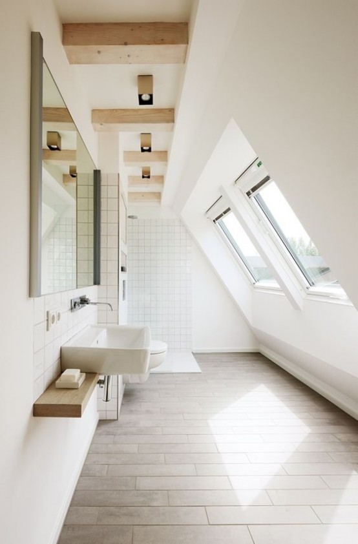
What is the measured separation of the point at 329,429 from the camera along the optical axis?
2654 mm

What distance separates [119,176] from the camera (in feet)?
9.71

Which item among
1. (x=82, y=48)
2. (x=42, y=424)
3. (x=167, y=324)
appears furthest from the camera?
(x=167, y=324)

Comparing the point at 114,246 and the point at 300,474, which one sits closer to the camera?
the point at 300,474

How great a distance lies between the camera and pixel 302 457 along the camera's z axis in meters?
2.26

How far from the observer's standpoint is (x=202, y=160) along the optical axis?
108 inches

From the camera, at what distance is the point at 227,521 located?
167 cm

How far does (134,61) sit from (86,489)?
2.50 metres

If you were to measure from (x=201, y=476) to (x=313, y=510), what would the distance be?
66cm

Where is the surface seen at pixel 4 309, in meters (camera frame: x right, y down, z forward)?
(-0.58, 0.12, 1.07)

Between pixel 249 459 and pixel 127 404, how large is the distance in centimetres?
134

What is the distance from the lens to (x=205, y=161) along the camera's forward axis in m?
2.69

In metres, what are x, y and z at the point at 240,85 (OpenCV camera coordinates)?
(0.31, -0.94, 1.62)

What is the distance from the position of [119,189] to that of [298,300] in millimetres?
2003

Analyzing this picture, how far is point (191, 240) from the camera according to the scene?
17.1 feet

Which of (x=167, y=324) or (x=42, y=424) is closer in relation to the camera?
(x=42, y=424)

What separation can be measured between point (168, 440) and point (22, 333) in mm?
1722

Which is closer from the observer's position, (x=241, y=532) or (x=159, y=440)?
(x=241, y=532)

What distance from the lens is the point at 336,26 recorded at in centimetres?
96

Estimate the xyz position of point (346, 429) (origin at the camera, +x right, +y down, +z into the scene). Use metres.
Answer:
(1.38, 1.30, 2.64)

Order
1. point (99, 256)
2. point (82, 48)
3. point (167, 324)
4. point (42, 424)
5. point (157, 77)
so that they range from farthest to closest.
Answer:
point (167, 324) > point (99, 256) > point (157, 77) > point (82, 48) > point (42, 424)

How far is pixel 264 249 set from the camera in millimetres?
3324

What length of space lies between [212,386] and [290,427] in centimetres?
114
